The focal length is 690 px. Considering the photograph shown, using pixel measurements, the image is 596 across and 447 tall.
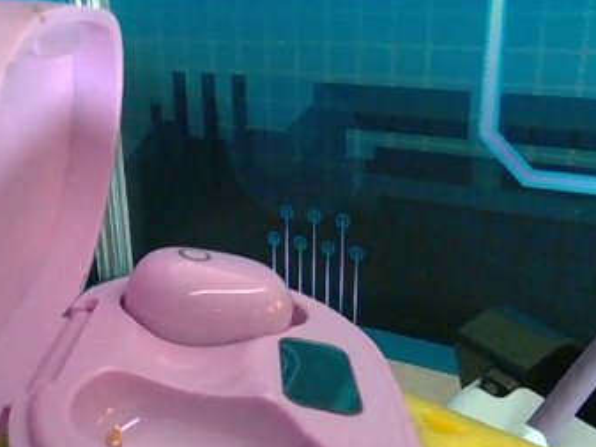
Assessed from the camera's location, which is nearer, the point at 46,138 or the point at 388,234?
the point at 46,138

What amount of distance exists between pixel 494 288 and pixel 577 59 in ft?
0.853

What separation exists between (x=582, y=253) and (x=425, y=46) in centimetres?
26.4

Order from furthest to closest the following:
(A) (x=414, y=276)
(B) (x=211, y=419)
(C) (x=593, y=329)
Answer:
(A) (x=414, y=276) → (C) (x=593, y=329) → (B) (x=211, y=419)

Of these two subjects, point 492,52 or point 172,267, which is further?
point 492,52

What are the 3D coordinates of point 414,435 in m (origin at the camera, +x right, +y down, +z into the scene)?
(0.011, 0.020, 0.070)

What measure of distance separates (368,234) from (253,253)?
0.164m

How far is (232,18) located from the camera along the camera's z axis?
80.3 cm

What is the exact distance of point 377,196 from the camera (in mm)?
812

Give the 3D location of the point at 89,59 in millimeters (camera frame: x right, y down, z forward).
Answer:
(-25, -20, 81)

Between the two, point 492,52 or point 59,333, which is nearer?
point 59,333

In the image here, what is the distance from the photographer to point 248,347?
0.258 feet

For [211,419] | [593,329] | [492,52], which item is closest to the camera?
[211,419]

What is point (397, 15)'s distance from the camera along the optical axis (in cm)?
72.8

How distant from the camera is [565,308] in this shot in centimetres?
77.1

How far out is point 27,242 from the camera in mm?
78

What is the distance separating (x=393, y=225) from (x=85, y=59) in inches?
29.47

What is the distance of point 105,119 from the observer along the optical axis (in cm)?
9.0

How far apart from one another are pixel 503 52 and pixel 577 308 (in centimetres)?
27.9

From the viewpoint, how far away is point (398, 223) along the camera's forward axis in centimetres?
81.3

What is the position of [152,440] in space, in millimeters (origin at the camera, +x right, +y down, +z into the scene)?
(-14, 21, 67)

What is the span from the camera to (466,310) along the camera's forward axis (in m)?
0.818

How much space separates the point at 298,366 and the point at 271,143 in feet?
2.547
